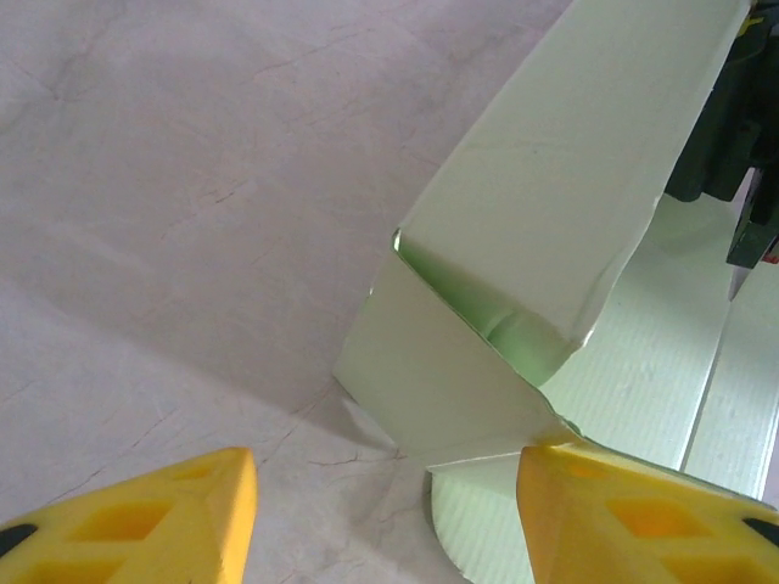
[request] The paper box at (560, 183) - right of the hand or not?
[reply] yes
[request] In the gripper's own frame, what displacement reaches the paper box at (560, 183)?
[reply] right 0.032 m; up 0.052 m; forward 0.018 m
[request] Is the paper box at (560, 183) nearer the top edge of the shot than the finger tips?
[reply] yes
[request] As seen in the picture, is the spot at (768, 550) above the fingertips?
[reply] no
